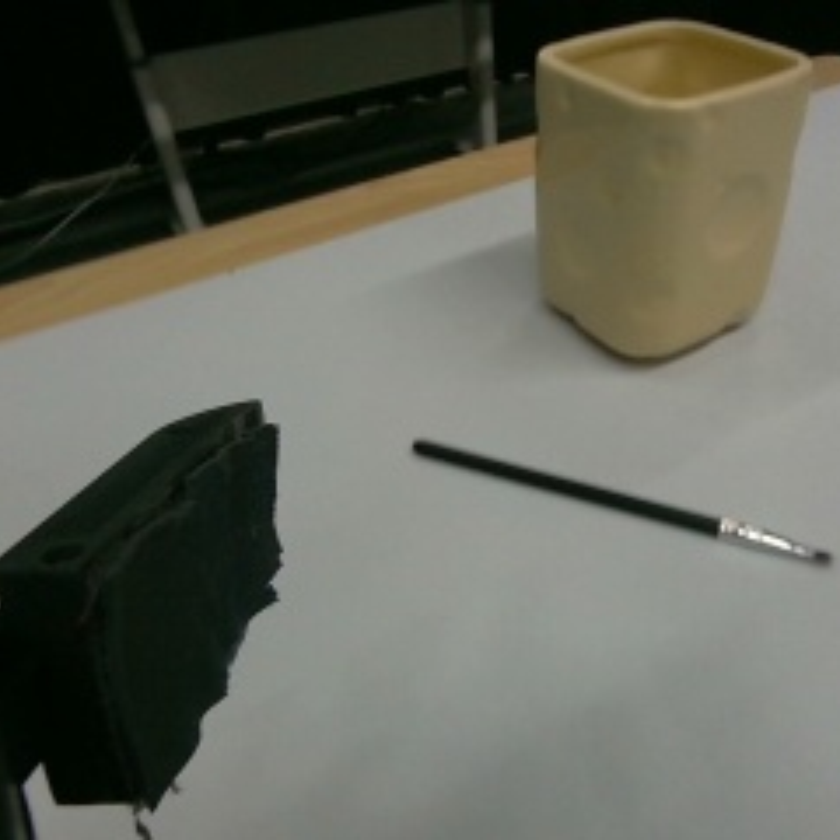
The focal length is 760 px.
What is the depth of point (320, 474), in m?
0.281
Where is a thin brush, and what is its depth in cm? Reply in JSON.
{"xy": [617, 505], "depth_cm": 26.3}
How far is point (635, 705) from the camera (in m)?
0.211
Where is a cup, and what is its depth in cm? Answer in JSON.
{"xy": [670, 180], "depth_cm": 26.2}
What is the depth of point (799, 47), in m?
1.475
